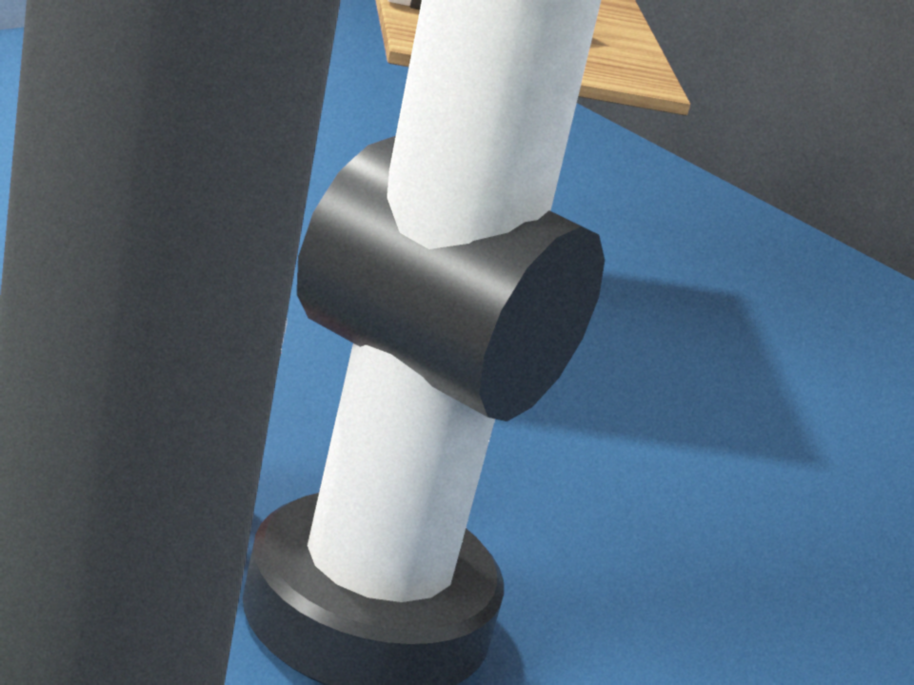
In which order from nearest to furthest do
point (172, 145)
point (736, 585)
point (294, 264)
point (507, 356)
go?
point (172, 145) → point (294, 264) → point (507, 356) → point (736, 585)

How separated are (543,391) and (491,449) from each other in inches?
8.85

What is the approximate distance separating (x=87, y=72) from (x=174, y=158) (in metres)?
0.021

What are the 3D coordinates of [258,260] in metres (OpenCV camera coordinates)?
(-0.036, -0.015, 0.363)

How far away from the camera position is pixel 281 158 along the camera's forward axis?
13.97 inches

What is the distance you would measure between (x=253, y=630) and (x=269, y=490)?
11.6 centimetres

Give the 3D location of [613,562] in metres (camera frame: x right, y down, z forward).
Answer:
(0.074, 0.104, 0.939)

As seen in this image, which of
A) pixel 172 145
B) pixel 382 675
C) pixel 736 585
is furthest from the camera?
pixel 736 585

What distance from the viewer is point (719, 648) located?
89.6 cm

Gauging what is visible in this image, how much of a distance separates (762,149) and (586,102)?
15.5cm

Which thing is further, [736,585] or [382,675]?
[736,585]

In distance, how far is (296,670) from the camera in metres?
0.810

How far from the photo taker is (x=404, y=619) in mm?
802

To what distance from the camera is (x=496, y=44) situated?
69.5 centimetres

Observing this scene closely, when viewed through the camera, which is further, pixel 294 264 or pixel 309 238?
pixel 309 238

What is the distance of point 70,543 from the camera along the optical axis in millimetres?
383

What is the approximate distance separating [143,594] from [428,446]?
391mm

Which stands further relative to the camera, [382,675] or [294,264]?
[382,675]

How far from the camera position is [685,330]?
118.0 cm

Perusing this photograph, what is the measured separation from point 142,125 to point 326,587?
489 mm

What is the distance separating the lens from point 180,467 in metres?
0.377

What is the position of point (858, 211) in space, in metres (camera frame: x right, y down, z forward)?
(0.272, -0.089, 1.344)

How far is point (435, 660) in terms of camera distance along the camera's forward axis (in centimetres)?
80.5
